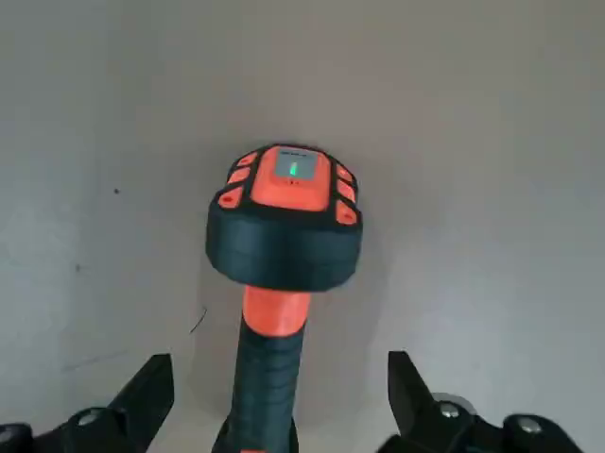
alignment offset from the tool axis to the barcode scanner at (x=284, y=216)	right 0.1 centimeters and up 6.0 centimeters
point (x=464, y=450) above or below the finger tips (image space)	below
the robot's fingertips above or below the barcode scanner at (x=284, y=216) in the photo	below
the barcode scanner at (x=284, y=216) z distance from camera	14.4 centimeters
